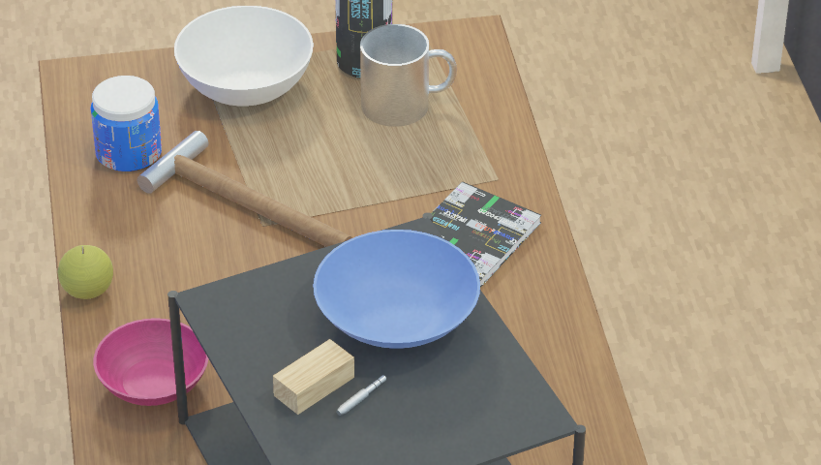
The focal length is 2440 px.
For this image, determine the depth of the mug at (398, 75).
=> About 3.12 m.
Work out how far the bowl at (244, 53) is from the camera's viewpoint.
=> About 3.28 m.
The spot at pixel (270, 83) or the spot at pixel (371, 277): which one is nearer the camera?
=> The spot at pixel (371, 277).
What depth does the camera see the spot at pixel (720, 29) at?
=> About 4.72 m.
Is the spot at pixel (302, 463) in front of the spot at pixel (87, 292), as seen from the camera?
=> Yep.
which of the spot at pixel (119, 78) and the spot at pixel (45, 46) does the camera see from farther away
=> The spot at pixel (45, 46).
